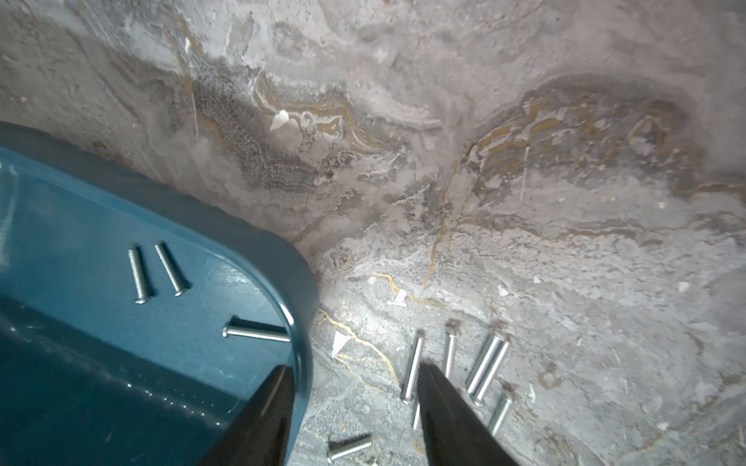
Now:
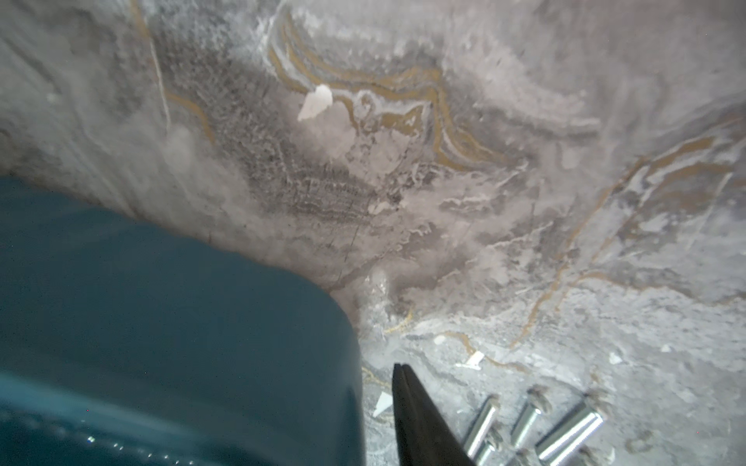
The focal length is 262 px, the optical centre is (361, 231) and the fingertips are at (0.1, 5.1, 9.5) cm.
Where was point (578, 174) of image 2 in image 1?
[436, 152]
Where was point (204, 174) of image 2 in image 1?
[215, 165]
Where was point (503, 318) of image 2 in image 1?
[413, 259]
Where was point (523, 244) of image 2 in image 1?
[414, 201]
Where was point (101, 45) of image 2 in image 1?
[166, 96]
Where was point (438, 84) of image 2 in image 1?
[345, 106]
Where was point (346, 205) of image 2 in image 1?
[300, 180]
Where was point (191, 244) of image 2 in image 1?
[204, 210]
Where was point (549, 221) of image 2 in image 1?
[427, 184]
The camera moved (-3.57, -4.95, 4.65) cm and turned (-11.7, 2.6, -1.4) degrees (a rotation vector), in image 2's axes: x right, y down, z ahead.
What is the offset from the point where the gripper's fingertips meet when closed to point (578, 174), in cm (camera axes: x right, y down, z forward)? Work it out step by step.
In image 1: (436, 152)
Lens distortion: small
With the camera's turn undone = (436, 152) rotated by (11.7, -2.6, 1.4) degrees = (432, 92)
Parallax in x = 432 - 578 = -146 px
Pixels from centre = 432 - 361 = 71 px
Depth = (focal length * move right - pixels from centre * move ahead) / parallax = (262 * (-3.57) - 71 * 4.65) / (-146) = (-935.34 - 330.15) / (-146) = -1265.49 / (-146) = 8.7 cm
Right of the camera = (x - centre x) * depth / focal length = (578 - 361) * 8.7 / 262 = 7.2 cm
Down from the camera = (y - centre y) * depth / focal length = (174 - 231) * 8.7 / 262 = -1.9 cm
From the fingertips = (right, down, depth) - fingertips = (7.2, -1.9, 8.7) - (0.1, 5.1, 9.5) = (7.1, -7.0, -0.8) cm
Is that point where the fingertips would close? no
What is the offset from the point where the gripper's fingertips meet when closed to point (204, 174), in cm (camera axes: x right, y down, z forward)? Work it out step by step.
In image 1: (215, 165)
Lens distortion: small
With the camera's turn undone = (215, 165) rotated by (11.7, -2.6, 1.4) degrees = (189, 97)
Parallax in y = 97 - 174 = -77 px
Pixels from centre = 97 - 231 = -134 px
Depth = (focal length * move down - pixels from centre * move ahead) / parallax = (262 * (-4.95) - (-134) * 4.65) / (-77) = (-1296.9 - (-623.1)) / (-77) = -673.8 / (-77) = 8.8 cm
Right of the camera = (x - centre x) * depth / focal length = (204 - 361) * 8.8 / 262 = -5.3 cm
Down from the camera = (y - centre y) * depth / focal length = (174 - 231) * 8.8 / 262 = -1.9 cm
From the fingertips = (right, down, depth) - fingertips = (-5.3, -1.9, 8.8) - (0.1, 5.1, 9.5) = (-5.4, -7.0, -0.7) cm
Is that point where the fingertips would close? no
